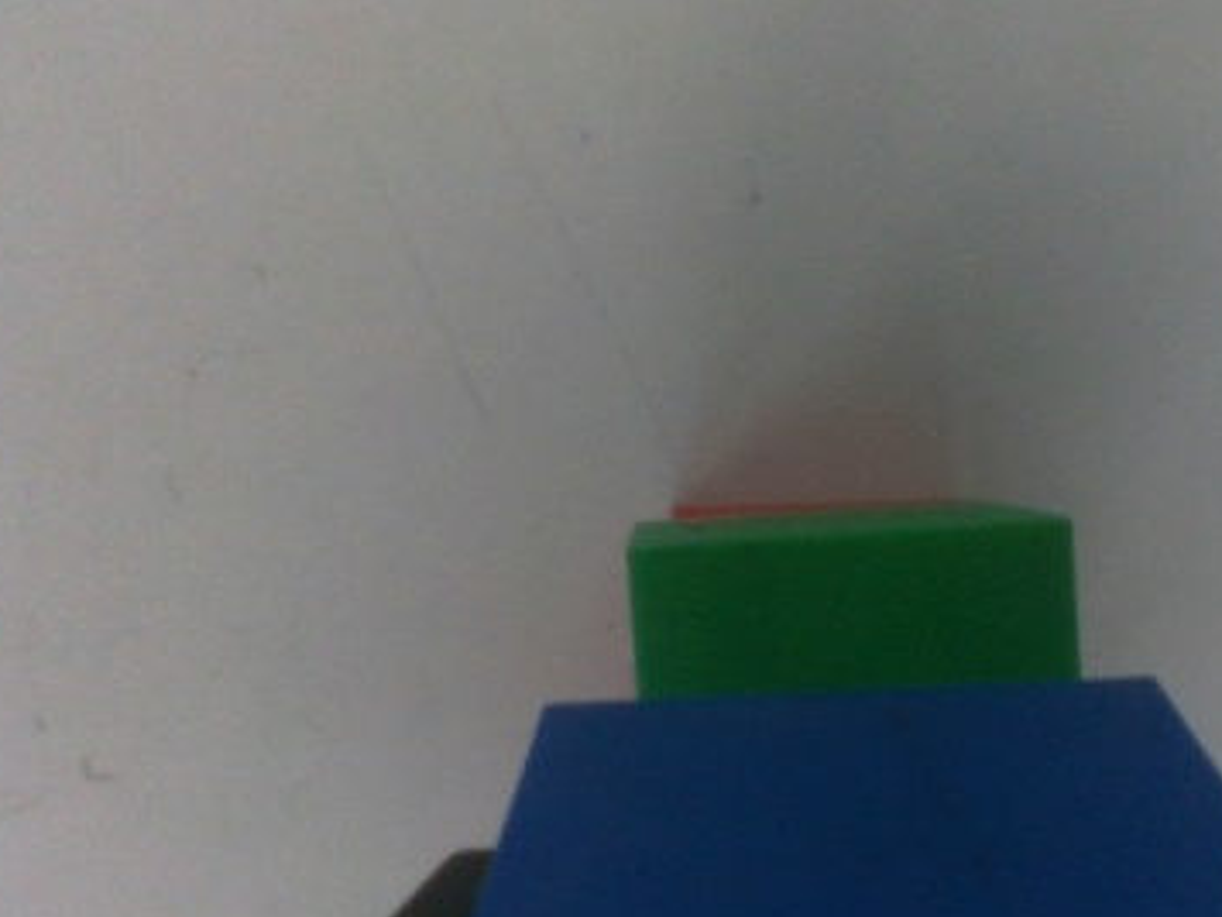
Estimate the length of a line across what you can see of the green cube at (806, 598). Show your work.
Actual size ≈ 4.8 cm
Endpoints: (633, 606), (1075, 587)
Size in pixels = √((1075 - 633)² + (606 - 587)²) = 442 px
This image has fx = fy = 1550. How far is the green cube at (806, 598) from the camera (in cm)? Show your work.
Depth = focal length × actual size / size in pixels = 1550 × 4.8 / 442 = 16.8 cm
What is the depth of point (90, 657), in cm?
25.3
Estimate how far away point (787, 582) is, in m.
0.163
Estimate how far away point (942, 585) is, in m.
0.165
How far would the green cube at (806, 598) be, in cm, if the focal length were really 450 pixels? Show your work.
Depth = focal length × actual size / size in pixels = 450 × 4.8 / 442 = 4.9 cm
